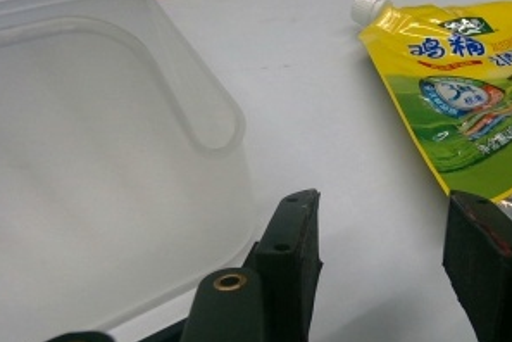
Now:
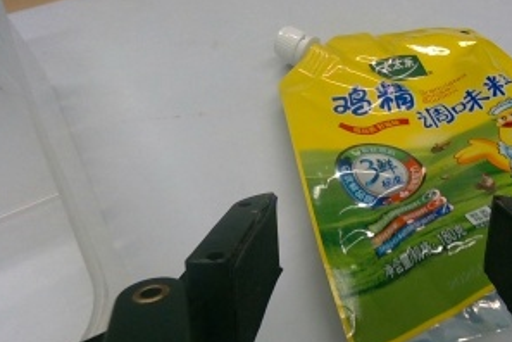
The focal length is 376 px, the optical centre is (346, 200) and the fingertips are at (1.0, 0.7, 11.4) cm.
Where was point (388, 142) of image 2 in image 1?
[465, 75]
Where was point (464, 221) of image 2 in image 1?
out of view
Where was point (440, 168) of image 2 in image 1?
out of view
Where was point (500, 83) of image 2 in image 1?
out of view
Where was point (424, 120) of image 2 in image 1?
[497, 61]
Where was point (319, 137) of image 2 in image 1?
[401, 68]
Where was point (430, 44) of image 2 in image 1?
[493, 9]
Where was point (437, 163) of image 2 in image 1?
out of view
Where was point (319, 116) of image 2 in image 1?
[399, 55]
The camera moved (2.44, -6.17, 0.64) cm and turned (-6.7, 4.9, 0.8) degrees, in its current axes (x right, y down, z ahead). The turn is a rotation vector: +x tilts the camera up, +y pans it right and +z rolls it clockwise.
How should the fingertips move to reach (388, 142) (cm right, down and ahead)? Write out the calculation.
Same point in image 1: (465, 75)
Lens distortion: small
Corrected for the turn = (465, 75) rotated by (6.7, -4.9, -0.8) degrees = (433, 26)
Parallax in y = 26 - 142 = -116 px
Pixels from centre = 26 - 200 = -174 px
Depth = (focal length · move down - pixels from centre · move ahead) / parallax = (376 · (-6.17) - (-174) · 0.64) / (-116) = (-2319.92 - (-111.36)) / (-116) = -2208.56 / (-116) = 19.0 cm
Right of the camera = (x - centre x) · depth / focal length = (388 - 346) · 19.0 / 376 = 2.1 cm
Down from the camera = (y - centre y) · depth / focal length = (142 - 200) · 19.0 / 376 = -2.9 cm
From the fingertips = (right, down, depth) - fingertips = (2.1, -2.9, 19.0) - (1.0, 0.7, 11.4) = (1.1, -3.6, 7.6) cm
Would closing now pinch that exact spot? no
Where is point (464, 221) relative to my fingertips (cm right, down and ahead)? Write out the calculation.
Same point in image 1: out of view, so can't triangulate
Depth ≈ 13.4 cm
Right of the camera = (x - centre x) · depth / focal length = (464 - 346) · 13.4 / 376 = 4.2 cm
Down from the camera = (y - centre y) · depth / focal length = (221 - 200) · 13.4 / 376 = 0.7 cm
From the fingertips = (right, down, depth) - fingertips = (4.2, 0.7, 13.4) - (1.0, 0.7, 11.4) = (3.2, 0.0, 2.0) cm
Would closing now pinch that exact spot? no
